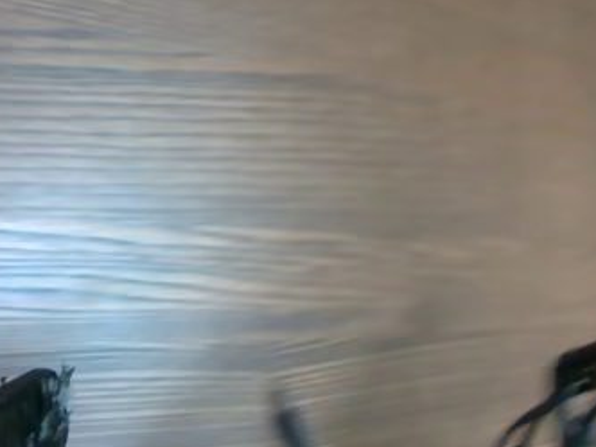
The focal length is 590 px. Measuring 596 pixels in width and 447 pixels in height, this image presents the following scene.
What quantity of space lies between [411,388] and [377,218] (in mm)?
126

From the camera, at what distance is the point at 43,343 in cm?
33.1

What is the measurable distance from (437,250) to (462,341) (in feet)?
0.240

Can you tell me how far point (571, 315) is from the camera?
498 mm

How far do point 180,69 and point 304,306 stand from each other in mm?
177

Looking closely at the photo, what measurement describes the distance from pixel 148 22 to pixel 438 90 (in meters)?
0.237

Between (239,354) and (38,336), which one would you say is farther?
(239,354)

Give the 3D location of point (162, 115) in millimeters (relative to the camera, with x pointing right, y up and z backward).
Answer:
(-85, 69, -381)

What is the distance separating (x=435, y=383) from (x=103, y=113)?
29.3cm

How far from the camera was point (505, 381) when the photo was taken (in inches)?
17.89

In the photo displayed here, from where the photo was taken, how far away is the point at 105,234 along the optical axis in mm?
354

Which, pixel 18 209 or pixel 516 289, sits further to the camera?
pixel 516 289

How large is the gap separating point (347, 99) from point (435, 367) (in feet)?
0.694

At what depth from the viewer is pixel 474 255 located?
1.525 ft

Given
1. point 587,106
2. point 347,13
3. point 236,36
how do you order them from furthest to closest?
1. point 587,106
2. point 347,13
3. point 236,36

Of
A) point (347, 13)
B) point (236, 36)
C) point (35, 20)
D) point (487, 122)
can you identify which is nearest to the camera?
point (35, 20)

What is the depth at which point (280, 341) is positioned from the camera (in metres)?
0.385

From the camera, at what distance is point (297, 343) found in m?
0.390

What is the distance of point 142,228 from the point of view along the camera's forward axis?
36.3 centimetres

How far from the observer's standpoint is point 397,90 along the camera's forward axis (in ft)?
1.519

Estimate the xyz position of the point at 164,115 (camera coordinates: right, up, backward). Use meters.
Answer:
(-0.084, 0.069, -0.381)

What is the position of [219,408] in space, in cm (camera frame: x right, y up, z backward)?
(-4.6, -11.1, -36.2)

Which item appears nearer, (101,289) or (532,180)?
(101,289)
